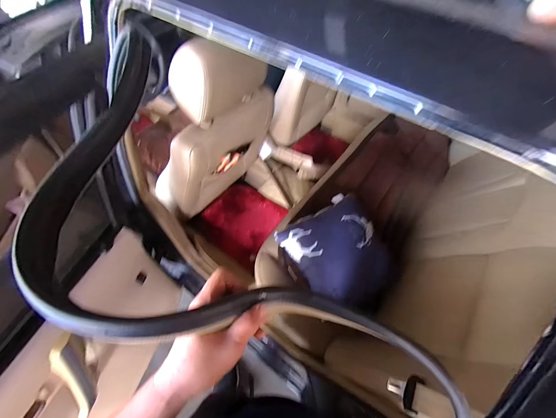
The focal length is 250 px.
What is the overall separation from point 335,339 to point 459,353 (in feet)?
1.091

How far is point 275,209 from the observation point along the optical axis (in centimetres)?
142.6

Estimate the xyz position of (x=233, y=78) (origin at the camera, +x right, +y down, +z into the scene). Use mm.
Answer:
(-122, -358, 693)

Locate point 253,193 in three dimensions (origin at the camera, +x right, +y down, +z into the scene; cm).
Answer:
(-15.0, -9.5, 151.0)

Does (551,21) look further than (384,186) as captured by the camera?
No

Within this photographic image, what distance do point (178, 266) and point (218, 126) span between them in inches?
27.59

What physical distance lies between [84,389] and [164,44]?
1.401 m

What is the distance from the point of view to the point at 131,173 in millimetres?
659

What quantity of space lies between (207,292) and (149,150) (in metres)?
1.260

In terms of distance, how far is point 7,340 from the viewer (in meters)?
0.481

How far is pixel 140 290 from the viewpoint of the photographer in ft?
2.339

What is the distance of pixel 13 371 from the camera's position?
1.523 feet

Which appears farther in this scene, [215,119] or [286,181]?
[286,181]

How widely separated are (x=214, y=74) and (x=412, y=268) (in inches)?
34.48

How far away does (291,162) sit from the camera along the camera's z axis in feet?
4.660

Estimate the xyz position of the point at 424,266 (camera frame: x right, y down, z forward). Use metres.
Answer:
(0.502, 0.198, 0.865)

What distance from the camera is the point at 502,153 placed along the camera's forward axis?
238 millimetres

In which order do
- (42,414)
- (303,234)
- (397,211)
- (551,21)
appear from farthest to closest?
1. (397,211)
2. (303,234)
3. (42,414)
4. (551,21)

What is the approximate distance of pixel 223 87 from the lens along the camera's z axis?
0.679 meters

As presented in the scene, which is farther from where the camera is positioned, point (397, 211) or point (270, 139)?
point (270, 139)

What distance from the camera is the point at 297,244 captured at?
87.9 centimetres

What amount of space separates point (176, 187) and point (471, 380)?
37.66 inches

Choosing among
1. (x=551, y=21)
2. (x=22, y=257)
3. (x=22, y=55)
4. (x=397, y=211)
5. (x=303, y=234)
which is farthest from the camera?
(x=22, y=55)
